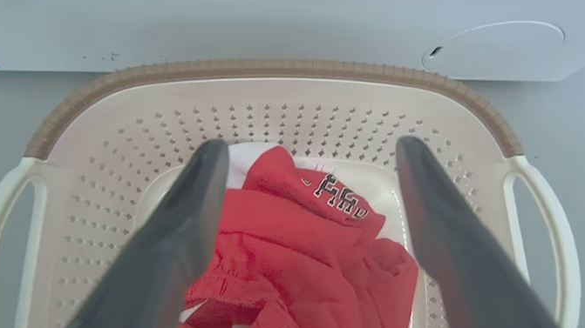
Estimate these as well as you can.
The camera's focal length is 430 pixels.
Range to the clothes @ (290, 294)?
The range from the camera to the clothes @ (290, 294) is 296 millimetres.
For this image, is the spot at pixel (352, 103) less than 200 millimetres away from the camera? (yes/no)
No.
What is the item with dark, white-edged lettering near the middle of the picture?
A red piece of clothing
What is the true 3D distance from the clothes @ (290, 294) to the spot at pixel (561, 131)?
Measured point to point, the clothes @ (290, 294) and the spot at pixel (561, 131) are 352 millimetres apart.
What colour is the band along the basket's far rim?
The band along the far rim is tan or light brown.
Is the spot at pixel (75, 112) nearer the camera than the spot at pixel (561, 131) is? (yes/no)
Yes.
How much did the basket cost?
Can't tell from the photo
